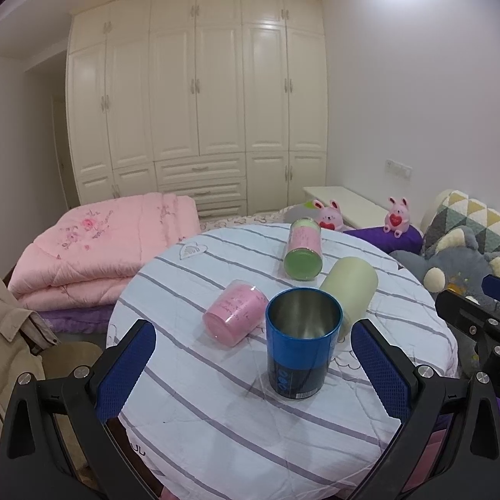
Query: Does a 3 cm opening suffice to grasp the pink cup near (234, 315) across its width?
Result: no
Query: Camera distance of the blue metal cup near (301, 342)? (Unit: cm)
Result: 16.8
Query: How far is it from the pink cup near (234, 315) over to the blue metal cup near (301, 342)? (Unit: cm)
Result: 11.6
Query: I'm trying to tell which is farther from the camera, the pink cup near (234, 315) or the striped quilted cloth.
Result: pink cup
